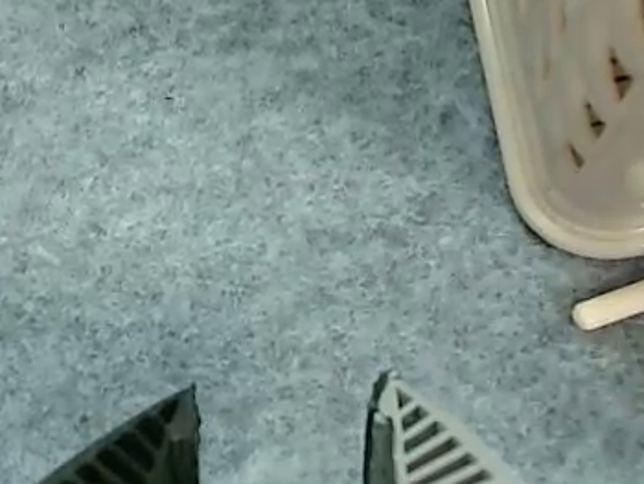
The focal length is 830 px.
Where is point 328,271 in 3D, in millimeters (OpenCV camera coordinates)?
(1, 6, 172)

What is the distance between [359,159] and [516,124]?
0.032 meters

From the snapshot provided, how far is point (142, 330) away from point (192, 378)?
0.015 meters

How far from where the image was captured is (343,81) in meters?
0.182

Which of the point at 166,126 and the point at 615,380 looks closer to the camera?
the point at 615,380

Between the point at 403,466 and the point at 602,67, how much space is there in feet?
0.190

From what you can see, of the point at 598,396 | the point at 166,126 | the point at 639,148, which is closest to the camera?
the point at 639,148

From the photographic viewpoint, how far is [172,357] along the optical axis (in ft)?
0.560

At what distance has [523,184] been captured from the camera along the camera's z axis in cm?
16.7

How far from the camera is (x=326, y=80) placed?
18.2 cm

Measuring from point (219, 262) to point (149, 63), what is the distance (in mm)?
49

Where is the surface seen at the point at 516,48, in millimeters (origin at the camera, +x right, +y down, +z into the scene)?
(36, -36, 164)

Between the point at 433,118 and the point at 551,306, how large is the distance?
45mm

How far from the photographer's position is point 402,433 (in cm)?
11.0

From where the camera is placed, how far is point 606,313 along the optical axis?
163mm

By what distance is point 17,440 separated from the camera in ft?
0.555

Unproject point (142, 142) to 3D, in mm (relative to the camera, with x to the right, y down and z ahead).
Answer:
(-40, -22, 182)

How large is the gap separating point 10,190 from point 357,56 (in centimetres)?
8.3

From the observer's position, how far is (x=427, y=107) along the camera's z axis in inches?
7.03

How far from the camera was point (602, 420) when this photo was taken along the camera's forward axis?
161 millimetres

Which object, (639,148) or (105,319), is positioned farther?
(105,319)

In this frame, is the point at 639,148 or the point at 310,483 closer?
the point at 639,148

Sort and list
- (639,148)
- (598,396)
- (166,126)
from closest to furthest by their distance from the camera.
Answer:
1. (639,148)
2. (598,396)
3. (166,126)
